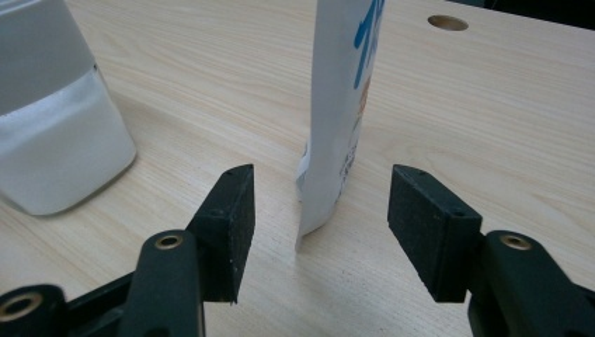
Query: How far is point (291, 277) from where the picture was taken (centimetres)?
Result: about 15.3 centimeters
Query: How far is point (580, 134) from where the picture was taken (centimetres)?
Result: about 23.6 centimeters
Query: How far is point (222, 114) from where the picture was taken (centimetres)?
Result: about 23.9 centimeters
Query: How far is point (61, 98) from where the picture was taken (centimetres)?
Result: about 14.4 centimeters
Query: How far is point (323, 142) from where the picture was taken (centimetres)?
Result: about 10.9 centimeters
